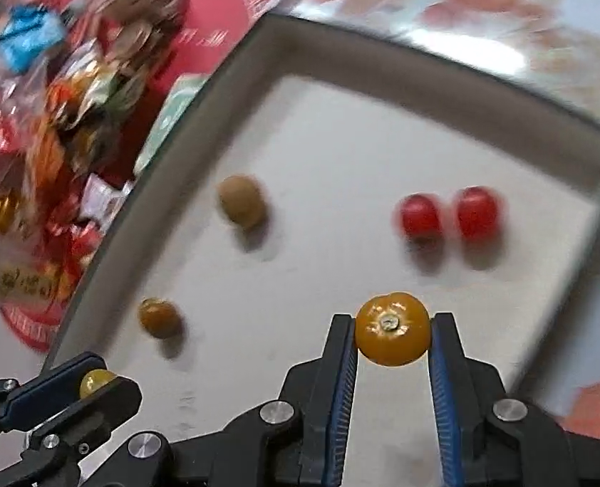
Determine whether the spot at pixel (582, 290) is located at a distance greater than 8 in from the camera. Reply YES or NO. NO.
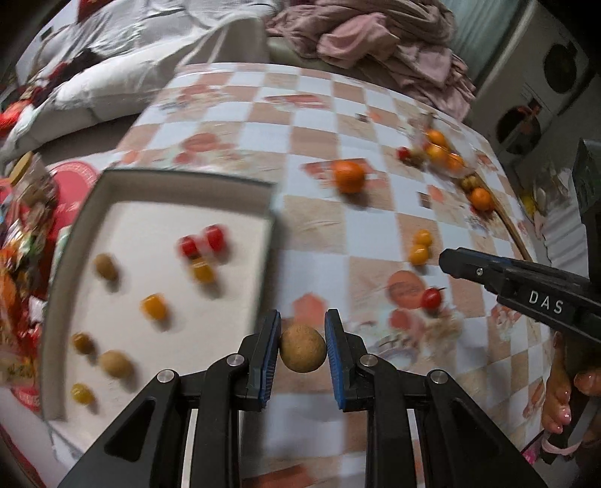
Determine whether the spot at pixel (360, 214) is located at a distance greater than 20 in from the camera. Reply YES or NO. NO.
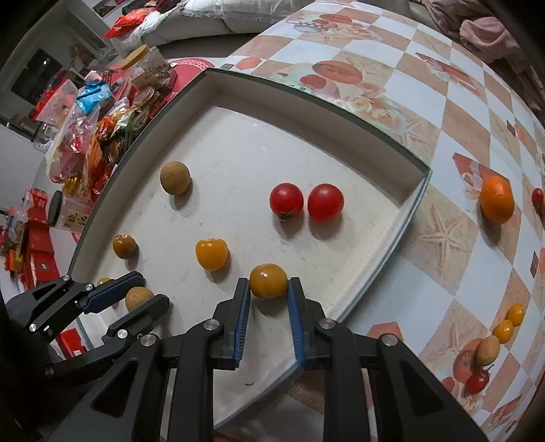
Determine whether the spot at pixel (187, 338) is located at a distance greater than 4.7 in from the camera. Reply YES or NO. NO.
